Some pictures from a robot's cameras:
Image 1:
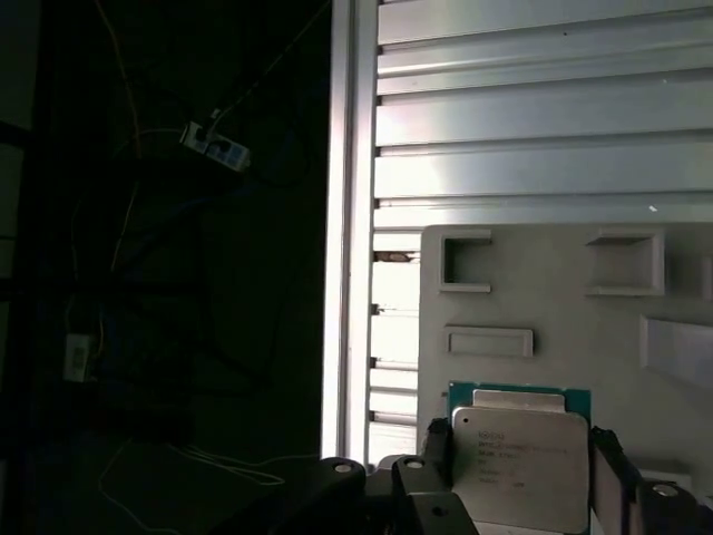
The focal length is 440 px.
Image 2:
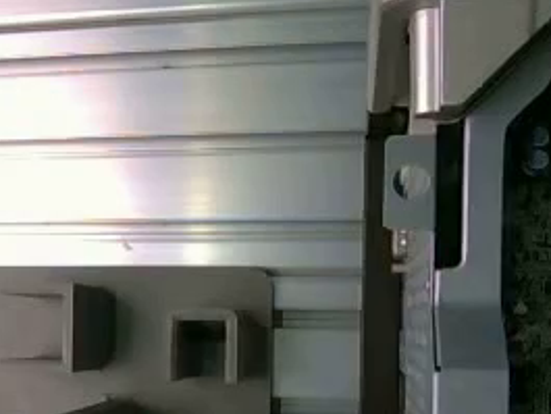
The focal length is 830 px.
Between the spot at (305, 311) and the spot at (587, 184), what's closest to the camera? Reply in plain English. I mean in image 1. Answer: It's the spot at (587, 184).
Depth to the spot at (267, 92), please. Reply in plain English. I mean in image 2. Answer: The camera is 38 cm from the spot at (267, 92).
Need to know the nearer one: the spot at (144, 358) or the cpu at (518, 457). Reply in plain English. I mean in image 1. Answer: It looks like the cpu at (518, 457) is nearer.
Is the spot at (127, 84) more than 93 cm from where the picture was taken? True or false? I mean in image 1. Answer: true
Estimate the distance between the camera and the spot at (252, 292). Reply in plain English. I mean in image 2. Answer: It's roughly 36 cm from the lens.
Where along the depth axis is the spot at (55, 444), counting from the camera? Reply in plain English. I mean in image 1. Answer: About 137 cm from the camera.
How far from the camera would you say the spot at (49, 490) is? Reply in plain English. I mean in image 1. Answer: Close to 137 cm.
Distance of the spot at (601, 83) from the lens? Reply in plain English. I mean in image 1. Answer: Roughly 29 cm from the viewpoint.
